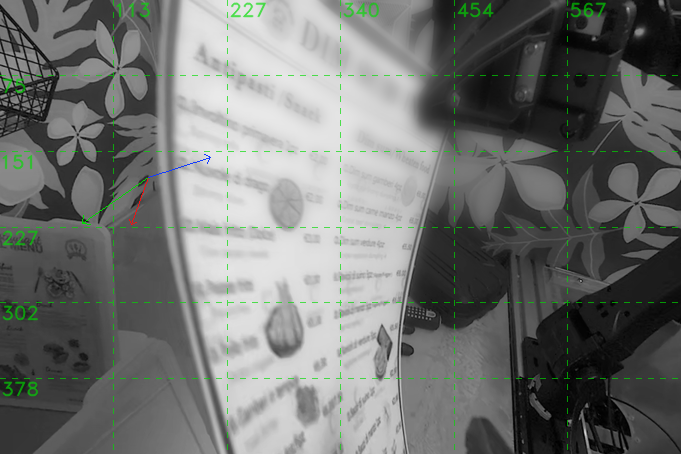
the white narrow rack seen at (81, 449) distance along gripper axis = 10.9 centimeters.
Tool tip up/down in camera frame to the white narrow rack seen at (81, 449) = Down.
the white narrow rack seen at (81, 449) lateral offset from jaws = Left: 19.4 centimeters.
